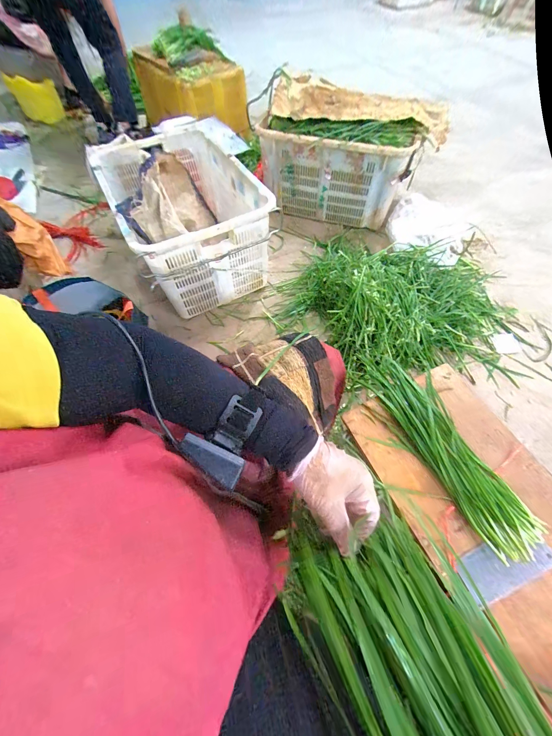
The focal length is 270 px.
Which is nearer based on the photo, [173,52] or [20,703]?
[20,703]

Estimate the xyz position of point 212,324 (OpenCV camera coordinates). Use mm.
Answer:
(-250, -169, 1060)

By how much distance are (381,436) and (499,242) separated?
132.5 centimetres

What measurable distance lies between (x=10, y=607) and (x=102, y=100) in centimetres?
255.0

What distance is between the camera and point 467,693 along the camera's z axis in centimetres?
18.8

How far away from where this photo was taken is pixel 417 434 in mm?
558

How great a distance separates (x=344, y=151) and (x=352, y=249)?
13.79 inches

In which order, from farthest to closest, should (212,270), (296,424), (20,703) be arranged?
(212,270) → (296,424) → (20,703)

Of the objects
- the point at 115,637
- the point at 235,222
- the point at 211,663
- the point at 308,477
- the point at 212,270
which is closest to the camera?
the point at 115,637

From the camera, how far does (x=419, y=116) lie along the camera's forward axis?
1059 mm

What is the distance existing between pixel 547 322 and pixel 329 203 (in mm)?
992

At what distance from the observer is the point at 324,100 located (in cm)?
111.8

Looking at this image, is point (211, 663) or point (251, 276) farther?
point (251, 276)

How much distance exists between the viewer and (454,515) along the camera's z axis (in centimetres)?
50.1

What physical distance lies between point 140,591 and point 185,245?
0.783m

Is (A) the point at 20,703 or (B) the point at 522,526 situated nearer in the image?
(A) the point at 20,703

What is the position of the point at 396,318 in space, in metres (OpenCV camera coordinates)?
(0.395, -0.162, 0.893)

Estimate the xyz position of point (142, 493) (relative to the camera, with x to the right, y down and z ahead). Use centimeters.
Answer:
(-9.7, 9.1, 19.7)

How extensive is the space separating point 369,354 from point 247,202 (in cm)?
68.8

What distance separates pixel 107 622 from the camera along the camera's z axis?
15.7 cm

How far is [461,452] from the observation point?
1.708ft

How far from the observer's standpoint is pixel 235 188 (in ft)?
3.269

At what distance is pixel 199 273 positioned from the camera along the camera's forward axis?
2.916 feet
